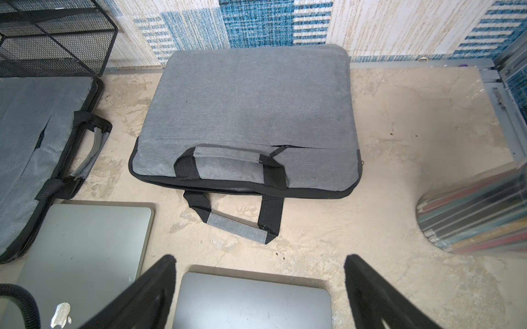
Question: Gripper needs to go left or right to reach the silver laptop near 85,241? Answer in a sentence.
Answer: For alignment with the silver laptop near 85,241, the direction of travel is left.

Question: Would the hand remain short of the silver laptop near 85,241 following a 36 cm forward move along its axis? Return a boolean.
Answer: False

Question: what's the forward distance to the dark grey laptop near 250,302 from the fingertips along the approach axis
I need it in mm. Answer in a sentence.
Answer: Looking down the gripper's axis, the fingertips are behind the dark grey laptop near 250,302 by 89 mm.

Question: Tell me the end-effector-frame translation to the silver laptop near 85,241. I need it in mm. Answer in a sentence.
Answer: The fingertips will meet the silver laptop near 85,241 after a gripper-frame move of 307 mm to the left, 171 mm down and 166 mm forward.

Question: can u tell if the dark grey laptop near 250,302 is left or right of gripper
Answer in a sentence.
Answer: From the hand's current position, the dark grey laptop near 250,302 is to the left.

